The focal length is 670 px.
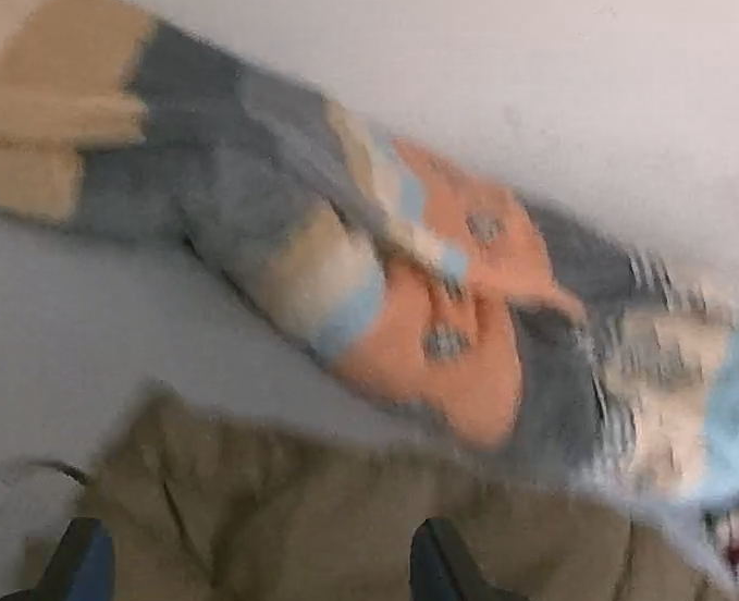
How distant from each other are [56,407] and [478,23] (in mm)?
796

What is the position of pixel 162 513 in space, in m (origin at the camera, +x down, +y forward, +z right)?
(0.093, 0.273, -0.089)

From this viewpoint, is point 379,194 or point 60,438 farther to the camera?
point 379,194

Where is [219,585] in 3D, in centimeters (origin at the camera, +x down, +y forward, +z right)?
(12.4, 27.0, -6.3)

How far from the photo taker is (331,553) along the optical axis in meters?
0.284

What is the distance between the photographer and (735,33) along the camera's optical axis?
0.926 m

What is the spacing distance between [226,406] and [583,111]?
2.562ft

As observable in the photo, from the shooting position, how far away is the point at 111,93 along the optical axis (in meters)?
0.484

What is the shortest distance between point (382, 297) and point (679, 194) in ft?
2.534

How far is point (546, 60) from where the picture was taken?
95.2 cm

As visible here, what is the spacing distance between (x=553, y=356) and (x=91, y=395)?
17.89 inches

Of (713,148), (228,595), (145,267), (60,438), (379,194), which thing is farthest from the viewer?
(713,148)

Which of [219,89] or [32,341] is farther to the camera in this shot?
[219,89]

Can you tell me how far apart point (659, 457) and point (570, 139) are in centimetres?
53.8

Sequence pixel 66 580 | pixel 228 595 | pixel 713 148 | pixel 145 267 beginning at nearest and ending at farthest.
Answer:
pixel 66 580 < pixel 228 595 < pixel 145 267 < pixel 713 148

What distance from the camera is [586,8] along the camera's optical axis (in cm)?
90.8

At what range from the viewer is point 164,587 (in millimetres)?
259

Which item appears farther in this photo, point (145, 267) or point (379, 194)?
point (379, 194)

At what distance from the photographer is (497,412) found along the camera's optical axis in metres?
0.602

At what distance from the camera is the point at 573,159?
1.047m

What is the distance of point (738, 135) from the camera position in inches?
40.58

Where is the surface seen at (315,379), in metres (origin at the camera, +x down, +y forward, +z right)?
(0.067, 0.568, -0.046)

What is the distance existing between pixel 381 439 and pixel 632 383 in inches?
13.20
